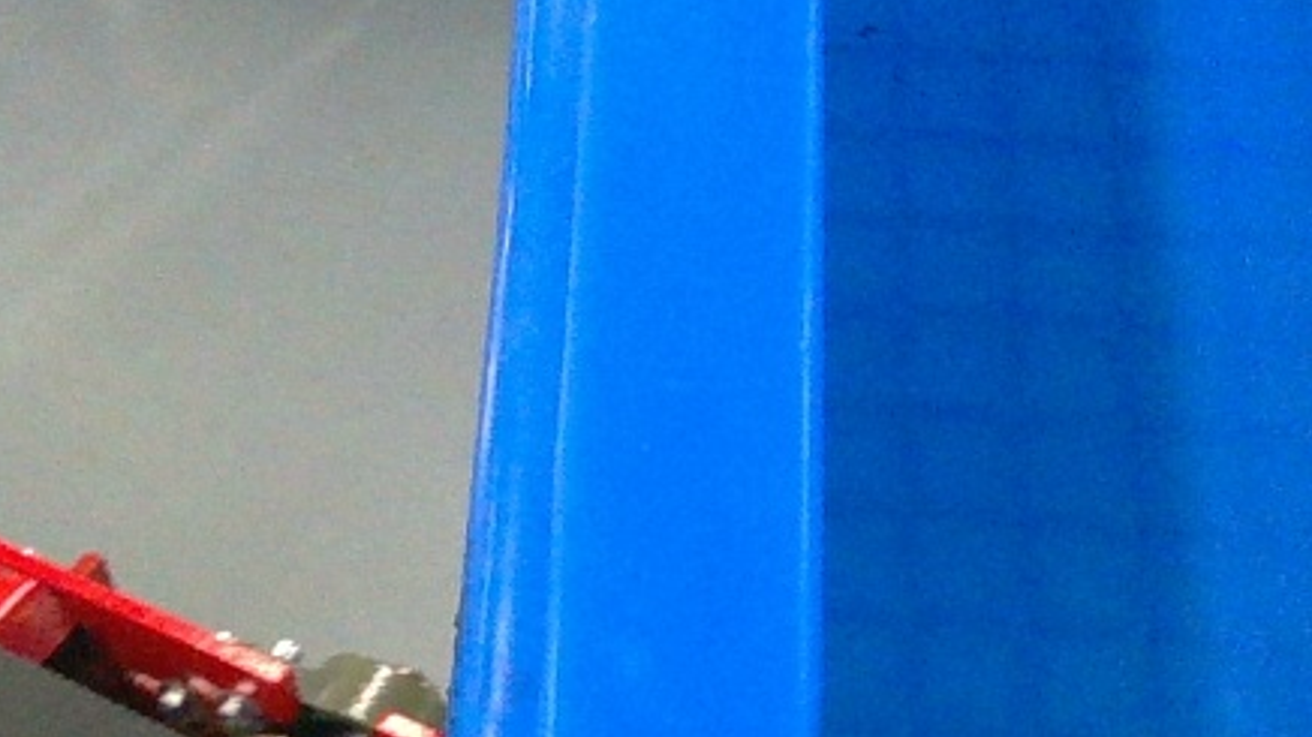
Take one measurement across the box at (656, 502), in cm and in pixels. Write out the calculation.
Physical span: about 2.0 cm
Endpoints: (473, 502), (820, 502)
Span in the image = 820 - 473 = 347 px
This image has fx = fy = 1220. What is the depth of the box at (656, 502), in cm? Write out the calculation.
Depth = focal length * physical span / span in the image = 1220 * 2.0 / 347 = 7.0 cm
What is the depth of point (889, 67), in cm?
26.4
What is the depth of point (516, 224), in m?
0.082
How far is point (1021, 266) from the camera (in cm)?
24.9
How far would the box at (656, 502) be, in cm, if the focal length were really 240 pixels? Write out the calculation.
Depth = focal length * physical span / span in the image = 240 * 2.0 / 347 = 1.4 cm
